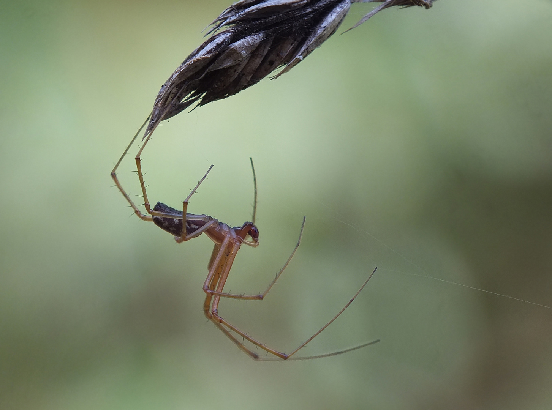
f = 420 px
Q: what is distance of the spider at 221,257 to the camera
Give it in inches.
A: 0.9 inches.
